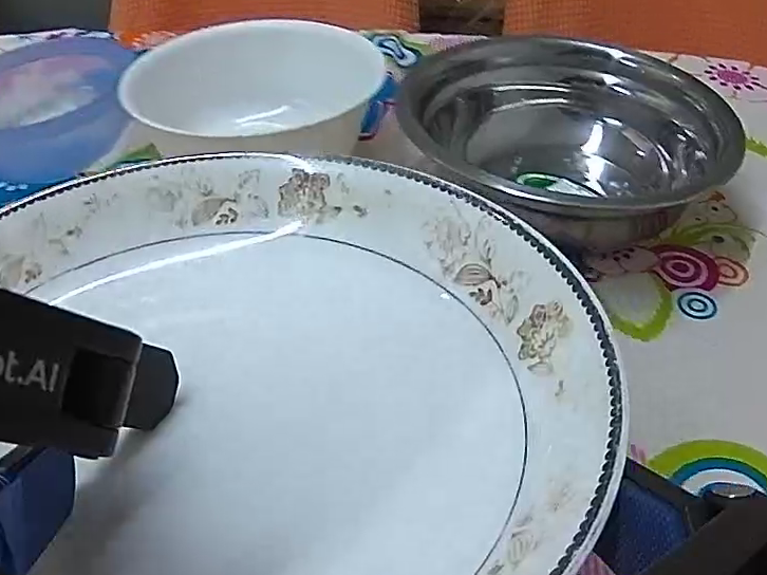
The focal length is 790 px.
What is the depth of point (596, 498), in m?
0.110
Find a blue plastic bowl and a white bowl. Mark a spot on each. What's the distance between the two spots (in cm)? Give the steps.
Blue plastic bowl: at (48, 86), depth ≈ 40.6 cm
White bowl: at (235, 86), depth ≈ 38.1 cm
Gap in the image plane ≈ 10.7 cm
Depth gap = 40.6 - 38.1 = 2.5 cm
Total distance = sqrt(gap in the image plane^2 + depth gap^2) = sqrt(10.7^2 + 2.5^2) = 11.0 cm
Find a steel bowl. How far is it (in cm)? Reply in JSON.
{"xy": [587, 138], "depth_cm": 33.7}
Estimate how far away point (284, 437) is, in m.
0.159
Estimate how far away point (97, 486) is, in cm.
15.1
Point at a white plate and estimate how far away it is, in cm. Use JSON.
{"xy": [388, 458], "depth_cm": 15.1}
